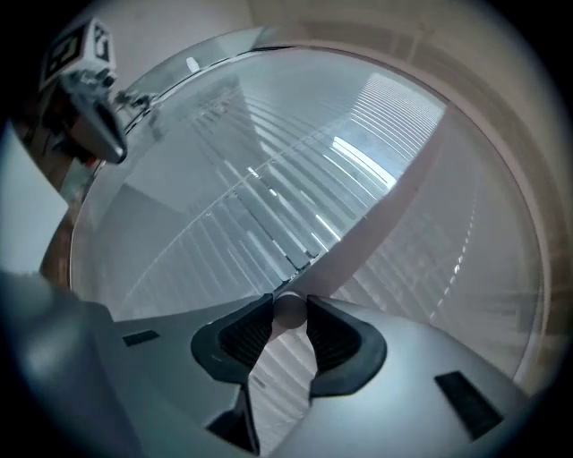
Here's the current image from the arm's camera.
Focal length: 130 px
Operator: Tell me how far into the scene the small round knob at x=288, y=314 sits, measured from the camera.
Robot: about 104 mm
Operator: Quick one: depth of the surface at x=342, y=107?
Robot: about 198 mm
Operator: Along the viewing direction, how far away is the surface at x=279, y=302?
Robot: about 103 mm
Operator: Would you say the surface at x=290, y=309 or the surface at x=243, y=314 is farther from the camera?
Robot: the surface at x=290, y=309
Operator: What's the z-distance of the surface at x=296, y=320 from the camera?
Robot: about 103 mm
